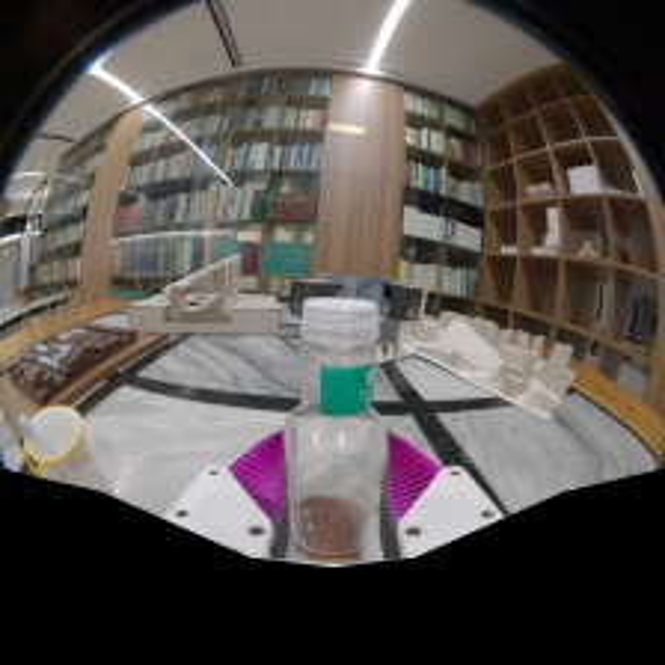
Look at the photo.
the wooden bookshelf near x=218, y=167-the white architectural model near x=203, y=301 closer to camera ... the white architectural model
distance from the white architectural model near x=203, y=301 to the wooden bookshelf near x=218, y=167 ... 193 cm
